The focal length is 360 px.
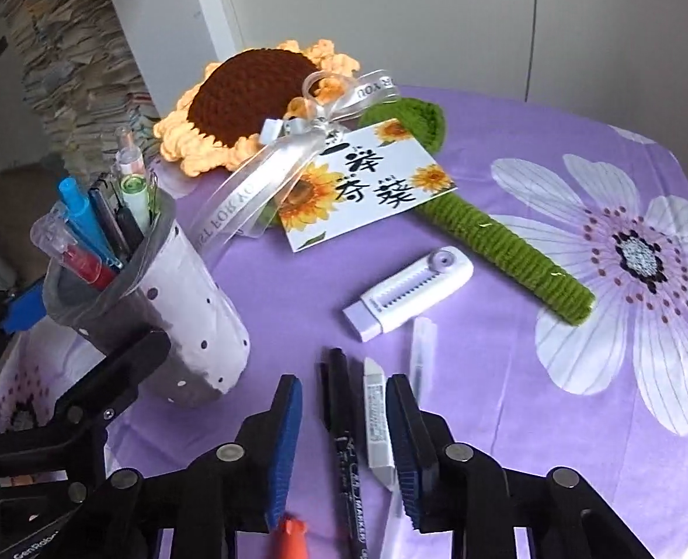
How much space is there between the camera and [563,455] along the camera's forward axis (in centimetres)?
13.7

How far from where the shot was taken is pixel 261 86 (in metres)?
0.270

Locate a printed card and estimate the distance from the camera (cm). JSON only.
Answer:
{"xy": [362, 184], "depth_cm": 22.6}

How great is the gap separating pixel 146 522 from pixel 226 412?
0.120 m

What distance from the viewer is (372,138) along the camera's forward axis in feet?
0.816

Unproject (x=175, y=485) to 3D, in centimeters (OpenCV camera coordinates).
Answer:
(-4.0, 4.8, 6.8)

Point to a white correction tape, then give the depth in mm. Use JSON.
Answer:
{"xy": [407, 295], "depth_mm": 190}

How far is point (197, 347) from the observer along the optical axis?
5.81 inches

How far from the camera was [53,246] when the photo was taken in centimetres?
7.8

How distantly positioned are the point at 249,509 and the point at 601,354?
7.65 inches

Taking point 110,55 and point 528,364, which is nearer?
point 528,364

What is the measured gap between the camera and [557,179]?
252mm

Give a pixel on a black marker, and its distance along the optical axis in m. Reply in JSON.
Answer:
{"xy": [348, 481], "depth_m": 0.142}

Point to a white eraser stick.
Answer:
[380,424]

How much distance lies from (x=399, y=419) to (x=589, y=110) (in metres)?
0.631

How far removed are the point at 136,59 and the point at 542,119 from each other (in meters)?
0.779

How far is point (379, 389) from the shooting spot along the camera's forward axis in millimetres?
160

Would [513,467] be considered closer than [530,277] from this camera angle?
Yes

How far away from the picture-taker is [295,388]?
11.0cm

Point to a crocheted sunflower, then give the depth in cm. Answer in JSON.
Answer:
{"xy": [251, 97], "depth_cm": 26.8}

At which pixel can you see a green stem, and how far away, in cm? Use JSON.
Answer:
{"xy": [509, 248], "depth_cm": 19.1}

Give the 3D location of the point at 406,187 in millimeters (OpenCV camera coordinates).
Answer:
(39, -58, 219)

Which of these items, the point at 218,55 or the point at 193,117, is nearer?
the point at 193,117
